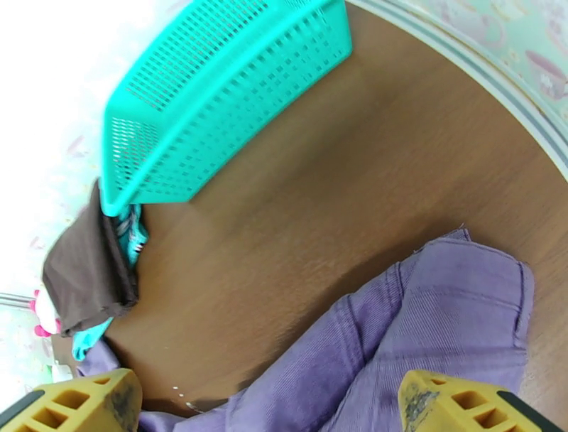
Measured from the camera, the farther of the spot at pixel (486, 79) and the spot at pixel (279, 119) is the spot at pixel (279, 119).
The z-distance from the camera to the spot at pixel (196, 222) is 35.3 cm.
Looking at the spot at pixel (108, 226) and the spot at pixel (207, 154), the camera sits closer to the spot at pixel (207, 154).
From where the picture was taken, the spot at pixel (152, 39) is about 37.4 cm away.
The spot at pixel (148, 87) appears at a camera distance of 39.4 cm.
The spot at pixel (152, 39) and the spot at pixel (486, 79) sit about 47.9 cm from each other.
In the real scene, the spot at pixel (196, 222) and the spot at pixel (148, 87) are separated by 24.6 cm, point to point.
